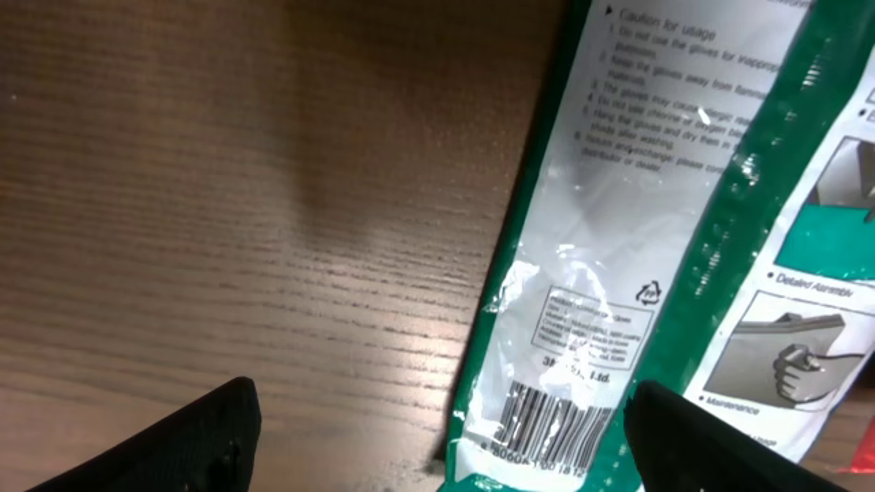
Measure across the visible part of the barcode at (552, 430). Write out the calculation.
True size ~ 3.5 cm
Endpoints: (501, 417), (598, 443)
Size in the image = sqrt((598 - 501)**2 + (443 - 417)**2) = 100 px
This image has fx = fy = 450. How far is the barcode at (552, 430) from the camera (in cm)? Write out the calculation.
Depth = focal length * true size / size in the image = 450 * 3.5 / 100 = 15.8 cm
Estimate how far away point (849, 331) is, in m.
0.137
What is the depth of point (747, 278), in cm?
13.1
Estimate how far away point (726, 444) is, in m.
0.064
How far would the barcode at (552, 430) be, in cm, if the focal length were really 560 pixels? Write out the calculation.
Depth = focal length * true size / size in the image = 560 * 3.5 / 100 = 19.6 cm
